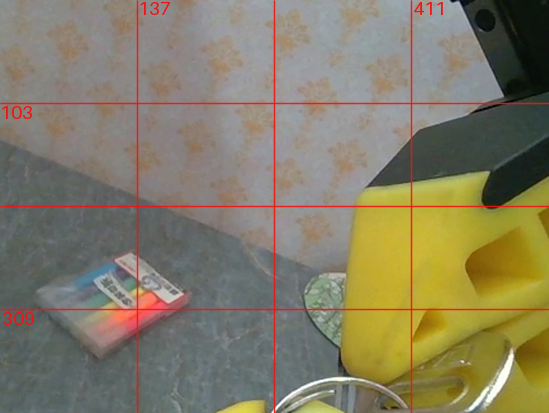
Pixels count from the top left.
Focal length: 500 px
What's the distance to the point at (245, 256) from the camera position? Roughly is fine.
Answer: 71 cm
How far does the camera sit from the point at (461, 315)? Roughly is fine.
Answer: 8 cm
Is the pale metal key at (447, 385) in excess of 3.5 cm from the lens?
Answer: yep
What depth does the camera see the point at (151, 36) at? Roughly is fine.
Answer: 69 cm
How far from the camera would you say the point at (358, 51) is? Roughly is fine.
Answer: 66 cm
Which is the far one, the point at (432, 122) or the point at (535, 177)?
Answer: the point at (432, 122)
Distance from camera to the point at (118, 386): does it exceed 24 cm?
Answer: yep
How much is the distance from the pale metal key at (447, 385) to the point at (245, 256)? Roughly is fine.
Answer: 63 cm
